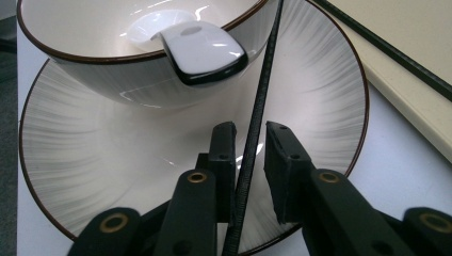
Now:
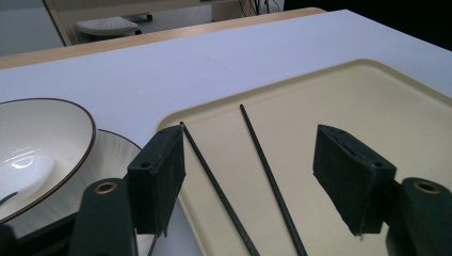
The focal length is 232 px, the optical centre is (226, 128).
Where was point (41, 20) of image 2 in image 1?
out of view
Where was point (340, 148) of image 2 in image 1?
on the gripper
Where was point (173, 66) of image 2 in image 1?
out of view
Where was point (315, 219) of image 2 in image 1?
out of view
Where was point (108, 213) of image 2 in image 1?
on the gripper
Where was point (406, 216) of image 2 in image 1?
on the gripper
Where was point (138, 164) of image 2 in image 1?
on the gripper
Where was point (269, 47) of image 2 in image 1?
out of view
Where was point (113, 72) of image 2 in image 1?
out of view
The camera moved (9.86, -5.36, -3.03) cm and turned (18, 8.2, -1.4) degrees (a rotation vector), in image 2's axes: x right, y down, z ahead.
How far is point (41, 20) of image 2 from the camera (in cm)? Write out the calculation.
Match in image 1: out of view, so can't triangulate
Depth ≈ 108.5 cm
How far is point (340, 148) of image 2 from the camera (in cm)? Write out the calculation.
Match in image 1: it moves with the camera, so can't triangulate
Depth ≈ 8.2 cm
